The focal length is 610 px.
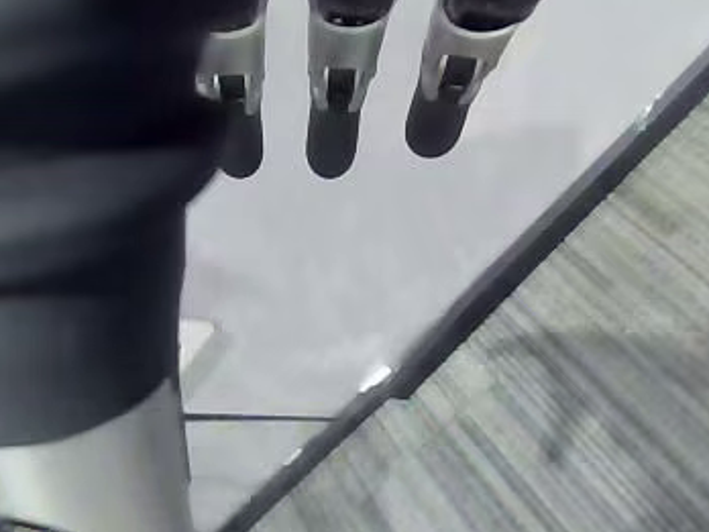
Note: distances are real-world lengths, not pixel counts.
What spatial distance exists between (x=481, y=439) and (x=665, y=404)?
17.7cm

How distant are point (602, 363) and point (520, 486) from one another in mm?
151

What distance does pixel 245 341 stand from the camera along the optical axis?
1.544 feet

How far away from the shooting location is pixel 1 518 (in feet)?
0.255

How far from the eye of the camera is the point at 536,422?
0.684 m

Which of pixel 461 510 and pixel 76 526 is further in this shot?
pixel 461 510

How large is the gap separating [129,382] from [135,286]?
0.019 m

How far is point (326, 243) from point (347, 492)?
439 mm

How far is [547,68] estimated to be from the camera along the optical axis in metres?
0.492

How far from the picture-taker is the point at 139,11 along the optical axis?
0.043 metres

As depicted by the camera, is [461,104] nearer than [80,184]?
No

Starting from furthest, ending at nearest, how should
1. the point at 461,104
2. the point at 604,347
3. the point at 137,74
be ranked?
the point at 604,347, the point at 461,104, the point at 137,74

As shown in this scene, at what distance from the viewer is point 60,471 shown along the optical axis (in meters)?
0.075

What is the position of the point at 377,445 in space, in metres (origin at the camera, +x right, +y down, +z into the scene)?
(0.029, 0.224, 0.769)

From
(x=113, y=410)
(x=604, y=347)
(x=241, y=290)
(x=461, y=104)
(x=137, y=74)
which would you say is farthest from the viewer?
(x=604, y=347)

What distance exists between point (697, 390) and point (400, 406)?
11.70 inches

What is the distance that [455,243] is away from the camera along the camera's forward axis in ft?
1.894

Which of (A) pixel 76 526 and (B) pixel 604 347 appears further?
(B) pixel 604 347

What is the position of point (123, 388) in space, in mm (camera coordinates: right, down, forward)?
(-28, 15, 71)

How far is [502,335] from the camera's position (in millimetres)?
729

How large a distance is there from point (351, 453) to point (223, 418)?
29.6 cm

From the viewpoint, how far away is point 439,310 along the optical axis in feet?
2.134

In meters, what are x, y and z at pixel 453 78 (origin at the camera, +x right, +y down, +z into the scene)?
(0.021, -0.042, 0.148)
